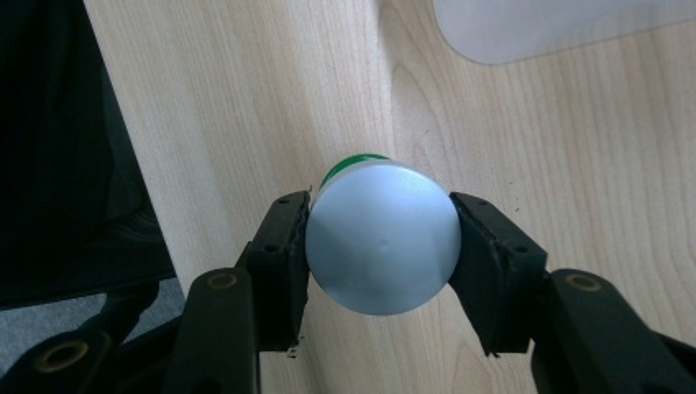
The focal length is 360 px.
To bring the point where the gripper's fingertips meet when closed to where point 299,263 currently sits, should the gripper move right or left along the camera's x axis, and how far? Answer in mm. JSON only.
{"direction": "left", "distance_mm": 20}

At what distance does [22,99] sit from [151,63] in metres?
0.124

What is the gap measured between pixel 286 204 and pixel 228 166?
3.55 inches

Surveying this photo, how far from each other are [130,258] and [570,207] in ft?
1.120

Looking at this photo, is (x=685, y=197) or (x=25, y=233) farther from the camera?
(x=25, y=233)

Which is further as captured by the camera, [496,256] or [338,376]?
[338,376]

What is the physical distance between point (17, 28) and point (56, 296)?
0.756 ft

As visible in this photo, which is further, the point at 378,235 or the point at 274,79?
the point at 274,79

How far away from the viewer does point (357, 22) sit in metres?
0.165

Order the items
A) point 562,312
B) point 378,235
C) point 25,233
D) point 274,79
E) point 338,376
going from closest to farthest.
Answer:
point 562,312 < point 378,235 < point 274,79 < point 338,376 < point 25,233

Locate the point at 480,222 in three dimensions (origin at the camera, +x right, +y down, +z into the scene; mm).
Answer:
(31, 6, 83)

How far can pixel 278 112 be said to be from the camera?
0.558ft

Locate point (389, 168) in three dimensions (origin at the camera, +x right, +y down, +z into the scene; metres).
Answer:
(0.010, -0.007, 0.088)

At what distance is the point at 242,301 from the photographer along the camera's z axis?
0.206 ft

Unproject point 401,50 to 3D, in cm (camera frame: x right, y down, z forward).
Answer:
(2.5, -6.9, 16.7)

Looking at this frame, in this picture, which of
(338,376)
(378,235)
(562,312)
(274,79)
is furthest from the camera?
(338,376)

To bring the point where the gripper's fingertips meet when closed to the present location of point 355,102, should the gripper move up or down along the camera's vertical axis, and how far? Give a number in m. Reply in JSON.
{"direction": "up", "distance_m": 0.051}

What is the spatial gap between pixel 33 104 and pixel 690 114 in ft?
1.216

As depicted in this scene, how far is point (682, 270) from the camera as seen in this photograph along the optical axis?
7.27 inches

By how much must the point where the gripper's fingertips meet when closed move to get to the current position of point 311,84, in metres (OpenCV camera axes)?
(-0.026, -0.060, 0.056)

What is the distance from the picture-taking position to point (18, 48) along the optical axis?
0.689 ft

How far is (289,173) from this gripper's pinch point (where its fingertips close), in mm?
74

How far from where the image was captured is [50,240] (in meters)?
0.275

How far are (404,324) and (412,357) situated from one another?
0.75 inches

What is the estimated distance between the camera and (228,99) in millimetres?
169

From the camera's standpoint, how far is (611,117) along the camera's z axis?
0.173m

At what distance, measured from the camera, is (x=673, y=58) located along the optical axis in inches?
6.70
